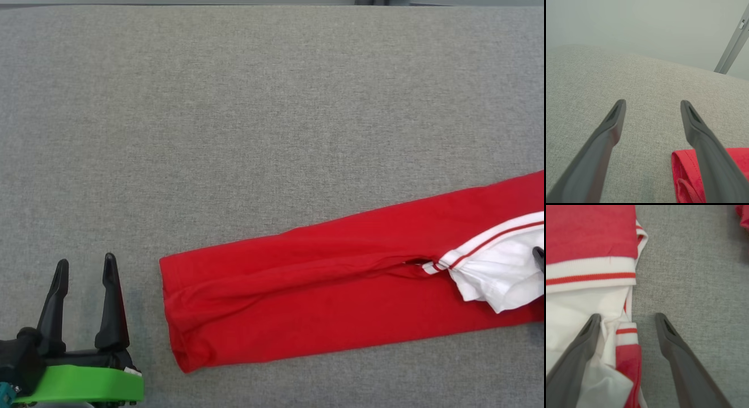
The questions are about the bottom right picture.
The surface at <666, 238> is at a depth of 11.0 cm.
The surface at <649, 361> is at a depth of 10.0 cm.
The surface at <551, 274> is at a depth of 7.7 cm.
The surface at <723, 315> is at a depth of 11.3 cm.
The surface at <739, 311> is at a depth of 11.6 cm.
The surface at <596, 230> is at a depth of 8.8 cm.
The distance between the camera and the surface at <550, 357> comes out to 8.2 cm.
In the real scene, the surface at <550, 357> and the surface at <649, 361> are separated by 6.7 cm, point to point.
